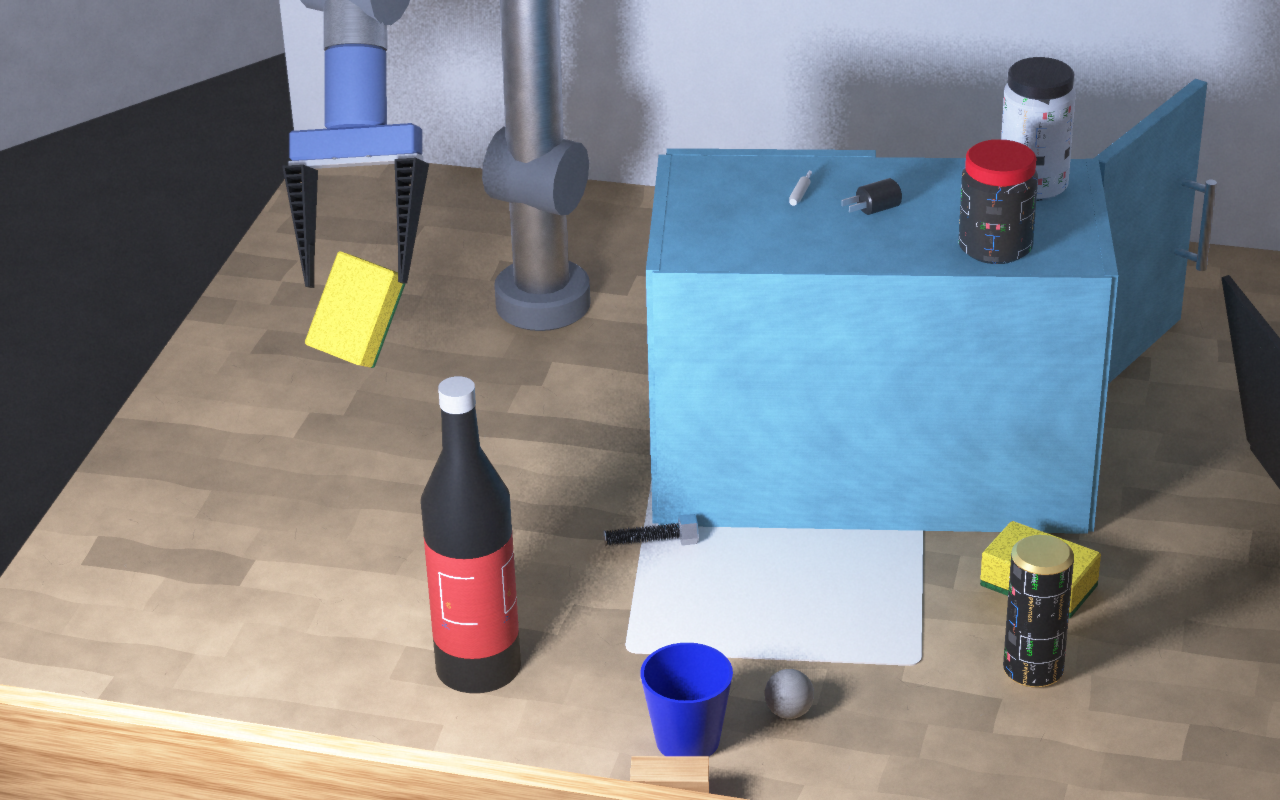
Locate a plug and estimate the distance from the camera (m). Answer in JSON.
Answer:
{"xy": [800, 189], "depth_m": 2.394}

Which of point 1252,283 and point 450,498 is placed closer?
point 450,498

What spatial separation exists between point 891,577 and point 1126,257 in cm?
42.9

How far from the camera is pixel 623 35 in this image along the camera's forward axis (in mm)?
2892

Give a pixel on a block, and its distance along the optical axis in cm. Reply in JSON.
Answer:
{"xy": [672, 771], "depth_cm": 212.3}

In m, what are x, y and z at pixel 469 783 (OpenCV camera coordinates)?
(-0.125, 0.282, 1.901)

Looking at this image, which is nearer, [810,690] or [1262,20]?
[810,690]

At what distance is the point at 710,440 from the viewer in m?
2.400

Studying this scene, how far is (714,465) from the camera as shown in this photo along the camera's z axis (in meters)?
2.416

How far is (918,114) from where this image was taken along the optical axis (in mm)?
2858

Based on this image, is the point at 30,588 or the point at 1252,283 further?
the point at 1252,283

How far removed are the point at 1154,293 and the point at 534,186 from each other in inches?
25.37

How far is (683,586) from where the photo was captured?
2385 mm

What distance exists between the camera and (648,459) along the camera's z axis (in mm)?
2553

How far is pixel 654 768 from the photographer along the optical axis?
6.976ft

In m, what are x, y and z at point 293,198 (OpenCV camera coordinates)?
(-0.326, -0.190, 2.436)

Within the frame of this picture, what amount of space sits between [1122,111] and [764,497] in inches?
26.62

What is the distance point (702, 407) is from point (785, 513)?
0.143 m

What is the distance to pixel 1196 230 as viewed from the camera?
285.5 cm
